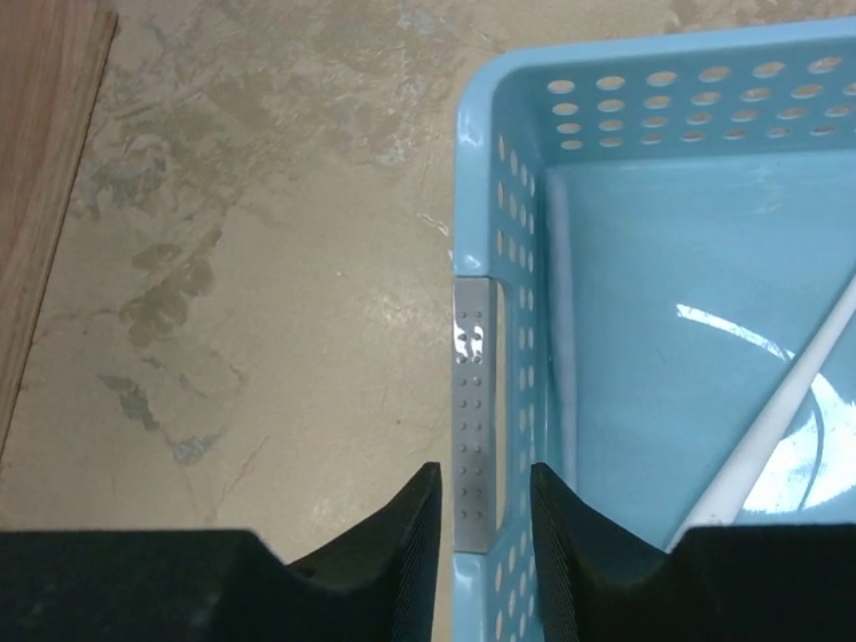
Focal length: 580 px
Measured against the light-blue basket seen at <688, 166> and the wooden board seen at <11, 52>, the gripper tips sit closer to the light-blue basket.
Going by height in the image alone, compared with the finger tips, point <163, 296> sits higher.
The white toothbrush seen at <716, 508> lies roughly 12.3 cm from the fingertips.
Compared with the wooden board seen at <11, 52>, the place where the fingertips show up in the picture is lower.
